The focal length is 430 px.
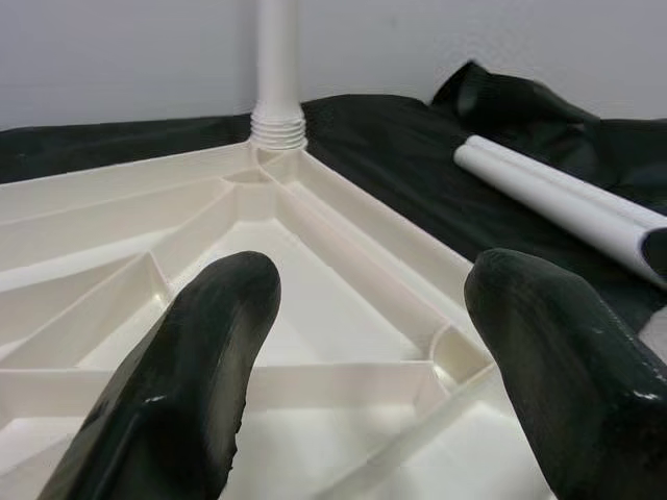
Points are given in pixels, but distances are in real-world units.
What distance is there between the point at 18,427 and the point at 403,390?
0.173m

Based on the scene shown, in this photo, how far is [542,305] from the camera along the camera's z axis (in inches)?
2.78

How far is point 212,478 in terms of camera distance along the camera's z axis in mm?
63

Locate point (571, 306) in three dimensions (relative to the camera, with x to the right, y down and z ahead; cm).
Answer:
(3.7, 0.9, 6.7)

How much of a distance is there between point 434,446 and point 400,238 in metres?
0.153

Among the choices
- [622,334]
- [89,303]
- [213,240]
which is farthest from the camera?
[213,240]

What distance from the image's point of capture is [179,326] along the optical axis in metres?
0.065

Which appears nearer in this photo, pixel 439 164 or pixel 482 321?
pixel 482 321

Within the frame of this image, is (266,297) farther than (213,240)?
No

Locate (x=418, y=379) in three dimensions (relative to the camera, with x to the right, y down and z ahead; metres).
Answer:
(0.040, 0.064, 0.209)

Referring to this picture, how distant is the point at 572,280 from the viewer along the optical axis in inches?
2.94

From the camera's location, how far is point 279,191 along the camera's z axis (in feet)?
1.138

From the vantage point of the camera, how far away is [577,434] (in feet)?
0.201

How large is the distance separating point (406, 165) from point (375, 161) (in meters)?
0.036

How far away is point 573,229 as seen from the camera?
36.6 cm

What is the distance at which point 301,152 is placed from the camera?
388 mm

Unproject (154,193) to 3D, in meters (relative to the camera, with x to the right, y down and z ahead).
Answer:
(-0.134, -0.041, 0.309)

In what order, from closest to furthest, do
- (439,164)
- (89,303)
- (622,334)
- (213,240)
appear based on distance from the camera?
(622,334) → (89,303) → (213,240) → (439,164)

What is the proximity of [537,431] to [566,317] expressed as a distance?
2.2cm

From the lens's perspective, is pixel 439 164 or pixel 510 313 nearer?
pixel 510 313

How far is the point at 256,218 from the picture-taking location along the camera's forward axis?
0.350 m

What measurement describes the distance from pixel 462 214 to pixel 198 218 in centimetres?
23.8
